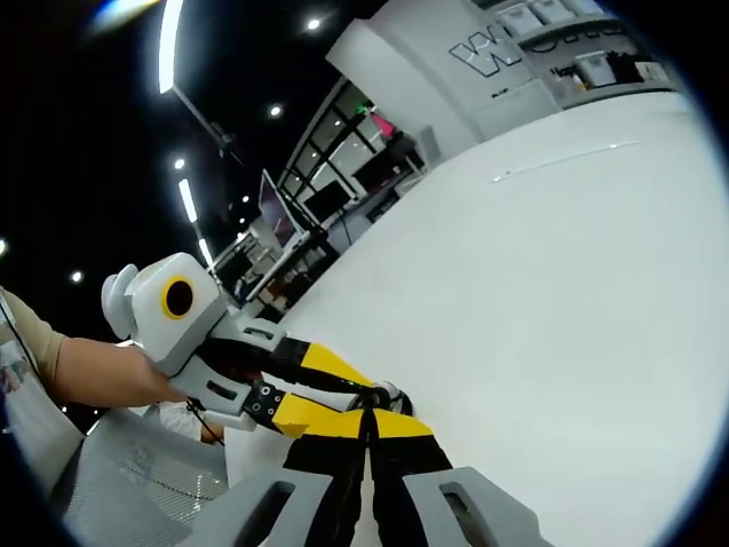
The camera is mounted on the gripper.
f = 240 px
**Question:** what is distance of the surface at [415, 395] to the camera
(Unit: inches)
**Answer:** 5.6 inches.

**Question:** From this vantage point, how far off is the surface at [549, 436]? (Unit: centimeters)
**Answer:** 6.4 centimeters.

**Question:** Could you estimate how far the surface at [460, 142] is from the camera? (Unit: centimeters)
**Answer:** 166.7 centimeters.

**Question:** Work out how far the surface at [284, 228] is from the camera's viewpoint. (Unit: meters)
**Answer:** 0.738 meters.

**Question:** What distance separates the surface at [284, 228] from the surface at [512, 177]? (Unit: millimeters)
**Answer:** 646 millimeters.

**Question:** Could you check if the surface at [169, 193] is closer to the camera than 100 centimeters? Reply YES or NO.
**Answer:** NO.

